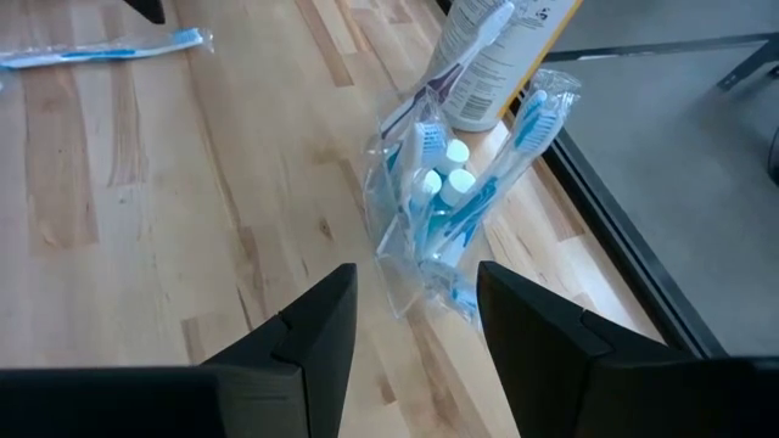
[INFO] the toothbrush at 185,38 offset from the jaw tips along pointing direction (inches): 14.5
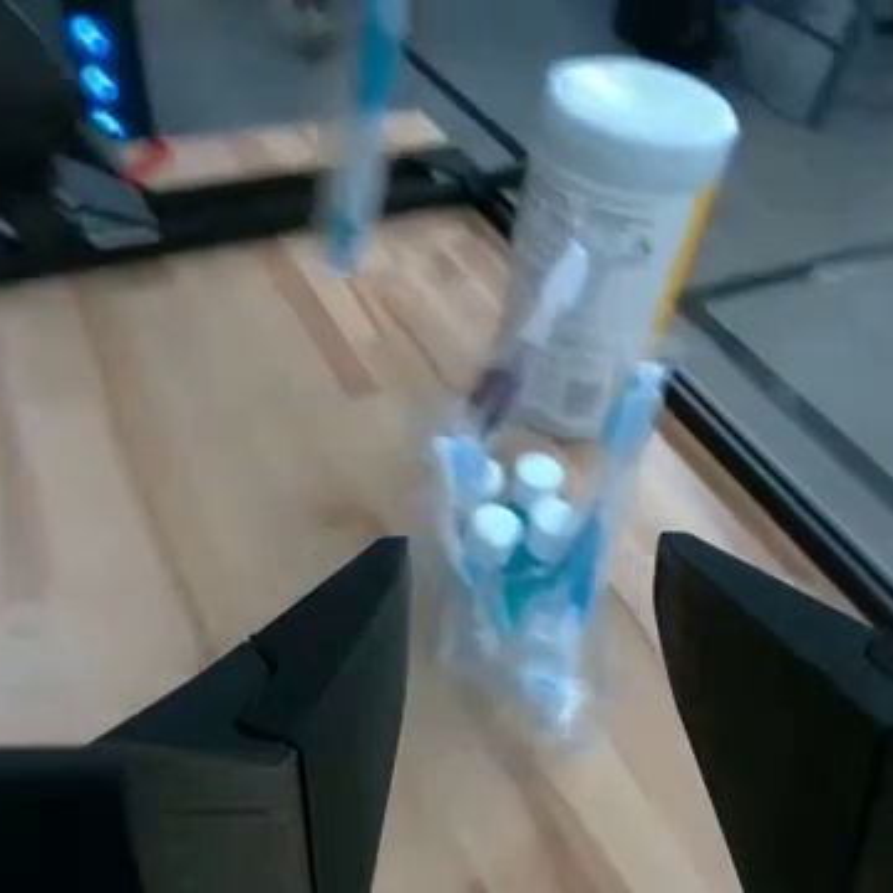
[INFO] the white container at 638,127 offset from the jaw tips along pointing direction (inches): 13.6
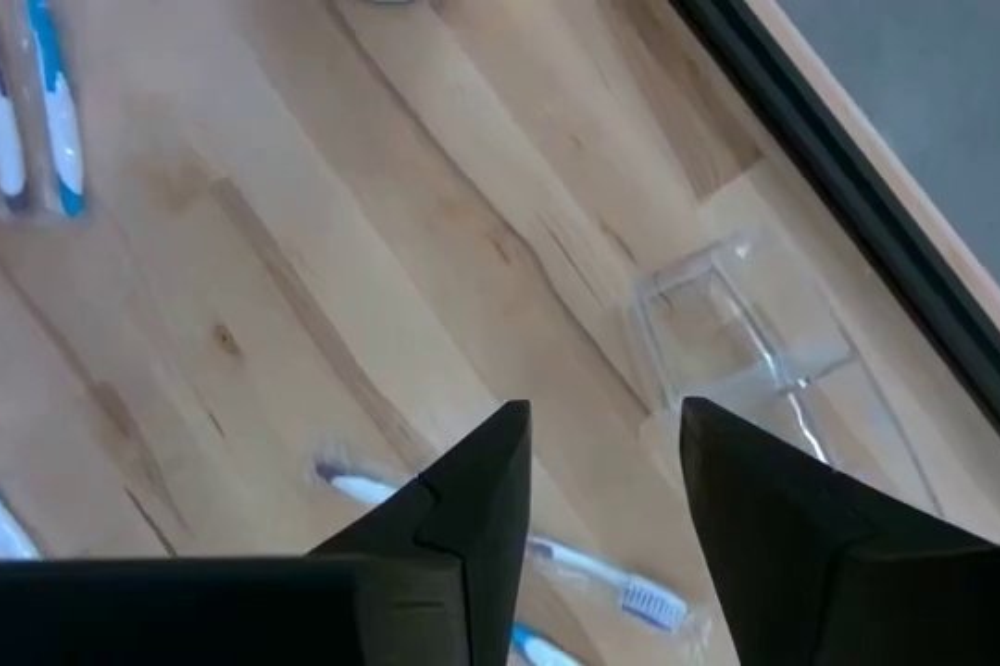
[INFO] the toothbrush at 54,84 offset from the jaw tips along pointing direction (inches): 8.9
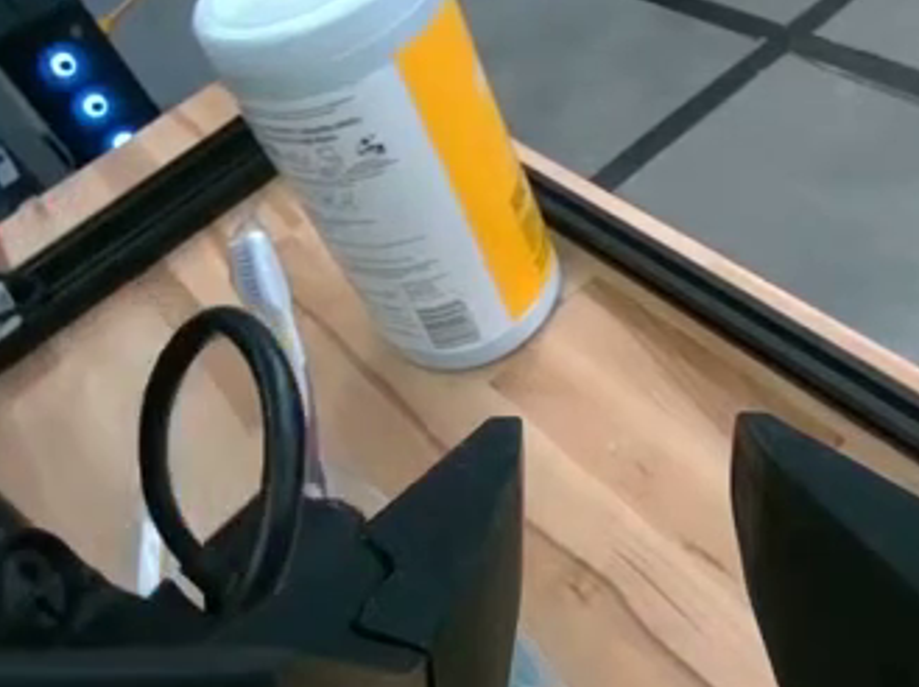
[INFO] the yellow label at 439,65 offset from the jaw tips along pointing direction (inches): 11.6
